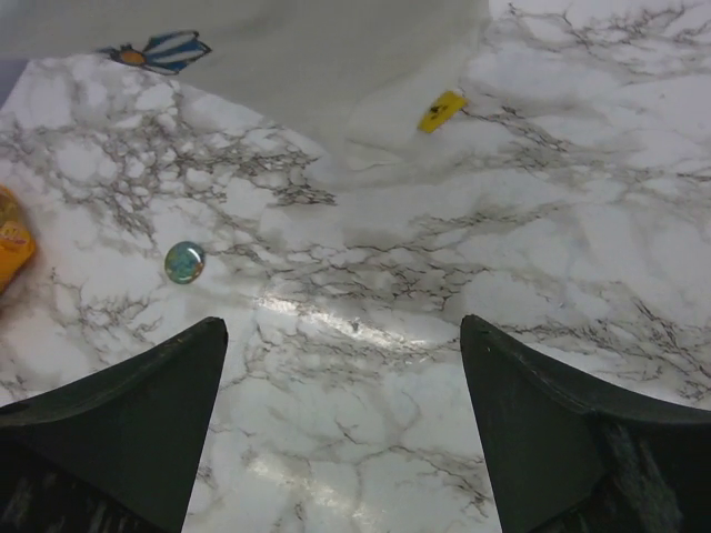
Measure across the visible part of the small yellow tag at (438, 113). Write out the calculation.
True size ≈ 4.6 cm
Opposite edges: (420, 129), (459, 96)
Apparent size = √((459 - 420)² + (129 - 96)²) = 51 px
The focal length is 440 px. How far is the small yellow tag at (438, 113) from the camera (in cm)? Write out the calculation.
Distance = focal length · true size / apparent size = 440 · 4.6 / 51 = 39.7 cm
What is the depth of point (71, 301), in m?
0.47
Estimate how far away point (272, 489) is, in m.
0.35
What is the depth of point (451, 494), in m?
0.32
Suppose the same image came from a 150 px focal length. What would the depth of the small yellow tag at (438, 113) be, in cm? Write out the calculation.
Distance = focal length · true size / apparent size = 150 · 4.6 / 51 = 13.5 cm
